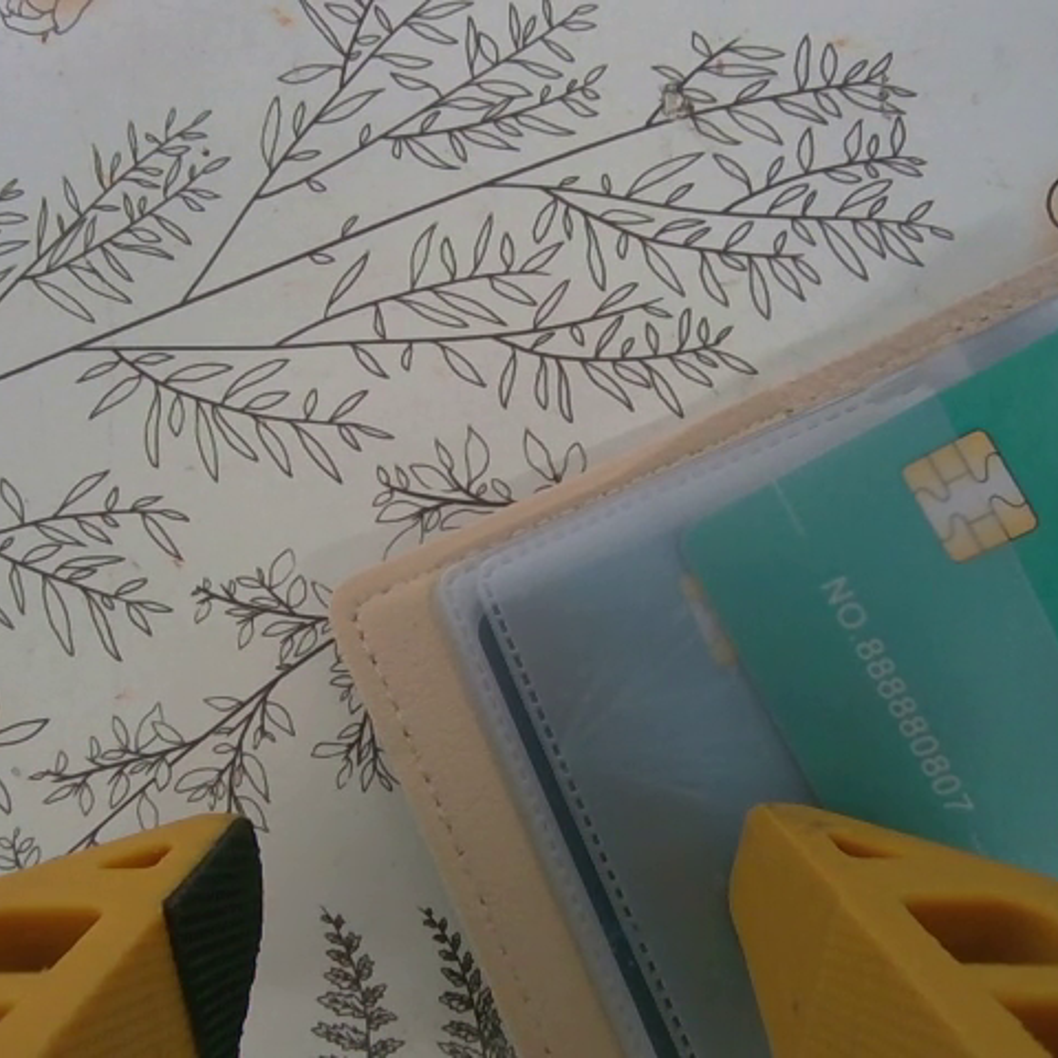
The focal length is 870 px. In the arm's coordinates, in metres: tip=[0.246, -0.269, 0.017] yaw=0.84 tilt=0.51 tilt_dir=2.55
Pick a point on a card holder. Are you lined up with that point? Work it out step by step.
Card holder: at (426, 728)
Going straight down, the gripper lands at: (508, 821)
Error right in the picture ~ -0.010 m
Error up in the picture ~ 0.011 m
Picture right, in the arm's axes = (cos(yaw), sin(yaw)) = (cos(0.84), sin(0.84)) = (0.667, 0.745)
Picture up, in the arm's axes = (-sin(yaw), cos(yaw)) = (-0.745, 0.667)
Move = error right * picture right + error up * picture up = -0.010 * (0.667, 0.745) + 0.011 * (-0.745, 0.667) = (-0.015, 0.000) m
New position = tip + move = (0.246, -0.269) + (-0.015, 0.000) = (0.231, -0.269) m
Distance to move = sqrt((-0.015)**2 + 0.000**2) = 0.015 m
Lined up (within 0.02 m)? 0.015 < 0.02, so yes
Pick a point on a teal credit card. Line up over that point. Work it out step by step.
Teal credit card: at (977, 618)
Going straight down, the gripper lands at: (508, 821)
Error right in the picture ~ 0.049 m
Error up in the picture ~ 0.025 m
Picture right, in the arm's axes = (cos(yaw), sin(yaw)) = (cos(0.84), sin(0.84)) = (0.667, 0.745)
Picture up, in the arm's axes = (-sin(yaw), cos(yaw)) = (-0.745, 0.667)
Move = error right * picture right + error up * picture up = 0.049 * (0.667, 0.745) + 0.025 * (-0.745, 0.667) = (0.014, 0.053) m
New position = tip + move = (0.246, -0.269) + (0.014, 0.053) = (0.260, -0.216) m
Distance to move = sqrt(0.014**2 + 0.053**2) = 0.055 m
Lined up before moving (within 0.02 m)? 0.055 >= 0.02, so no
